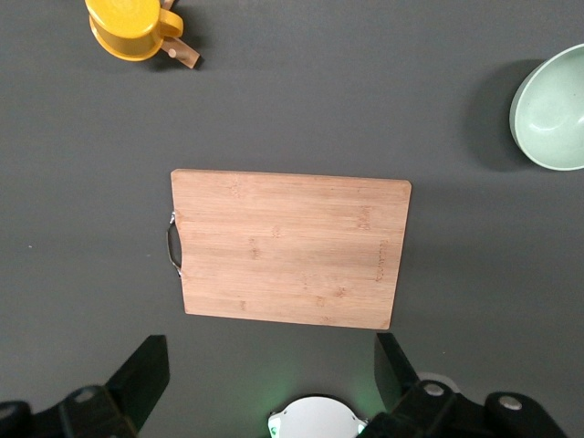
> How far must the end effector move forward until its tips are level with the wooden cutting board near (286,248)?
357 mm
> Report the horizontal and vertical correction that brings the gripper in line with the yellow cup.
152 mm left / 238 mm up
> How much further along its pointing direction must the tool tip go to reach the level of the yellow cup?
203 mm
